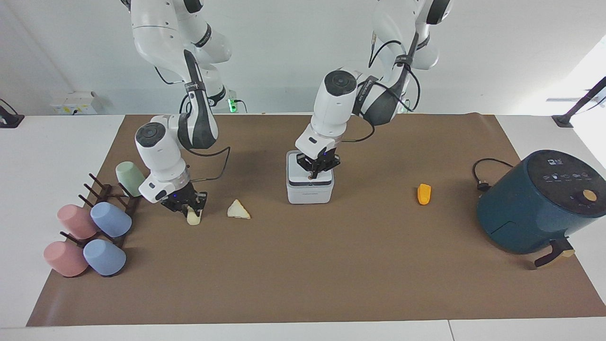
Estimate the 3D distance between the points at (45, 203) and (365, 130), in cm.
117.4
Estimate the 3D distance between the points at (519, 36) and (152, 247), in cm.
213.7
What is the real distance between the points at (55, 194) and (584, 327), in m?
1.661
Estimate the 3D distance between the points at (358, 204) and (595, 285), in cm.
72.5
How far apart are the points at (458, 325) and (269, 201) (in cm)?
65.2
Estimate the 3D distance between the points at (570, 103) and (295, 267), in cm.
133.3
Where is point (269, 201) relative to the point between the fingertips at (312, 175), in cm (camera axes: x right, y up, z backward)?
-14.4, -8.9, -9.7
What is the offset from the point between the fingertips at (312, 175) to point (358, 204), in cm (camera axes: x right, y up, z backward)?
15.9, -9.9, -9.9
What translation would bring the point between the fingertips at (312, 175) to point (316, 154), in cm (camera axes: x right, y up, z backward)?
0.1, 5.4, 21.4
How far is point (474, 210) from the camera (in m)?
0.982
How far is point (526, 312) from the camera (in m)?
0.809
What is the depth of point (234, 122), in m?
1.209
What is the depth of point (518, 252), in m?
0.898
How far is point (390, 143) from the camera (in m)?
1.155
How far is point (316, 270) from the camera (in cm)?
86.2
